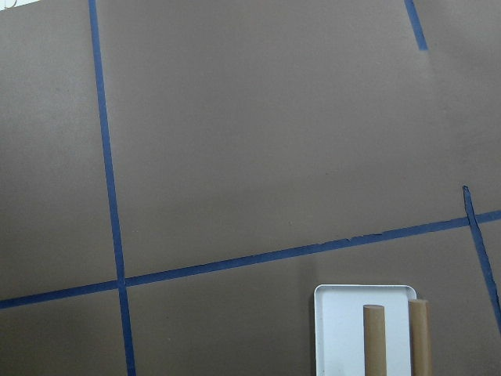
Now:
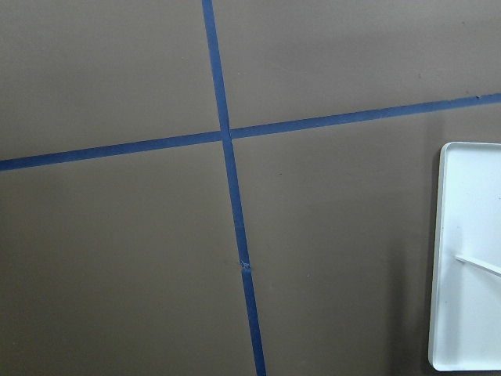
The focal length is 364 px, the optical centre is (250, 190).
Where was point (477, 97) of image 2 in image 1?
[346, 239]
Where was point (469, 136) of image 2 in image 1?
[343, 276]
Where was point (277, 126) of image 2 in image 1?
[164, 274]
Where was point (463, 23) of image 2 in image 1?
[326, 174]
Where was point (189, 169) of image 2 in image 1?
[90, 315]
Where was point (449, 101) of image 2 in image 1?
[320, 244]
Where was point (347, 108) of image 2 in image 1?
[225, 255]
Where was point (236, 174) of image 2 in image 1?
[129, 318]
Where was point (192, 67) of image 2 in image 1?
[96, 228]
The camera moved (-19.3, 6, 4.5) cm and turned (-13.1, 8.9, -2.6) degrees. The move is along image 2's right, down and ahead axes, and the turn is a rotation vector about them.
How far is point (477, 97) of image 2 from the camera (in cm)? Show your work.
In image 1: (346, 239)
Lens distortion: small
Without the rotation = (346, 239) rotated by (13.1, -8.9, 2.6) degrees = (287, 158)
Parallax in x = 287 − 477 = -190 px
Pixels from centre = 287 − 250 = 37 px
Depth = (focal length × move right − pixels from centre × move ahead) / parallax = (364 × (-19.3) − 37 × 4.5) / (-190) = (-7025.2 − 166.5) / (-190) = -7191.7 / (-190) = 37.9 cm
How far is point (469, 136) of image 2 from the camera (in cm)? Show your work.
In image 1: (343, 276)
Lens distortion: small
Without the rotation = (343, 276) rotated by (13.1, -8.9, 2.6) degrees = (281, 193)
Parallax in x = 281 − 469 = -188 px
Pixels from centre = 281 − 250 = 31 px
Depth = (focal length × move right − pixels from centre × move ahead) / parallax = (364 × (-19.3) − 31 × 4.5) / (-188) = (-7025.2 − 139.5) / (-188) = -7164.7 / (-188) = 38.1 cm
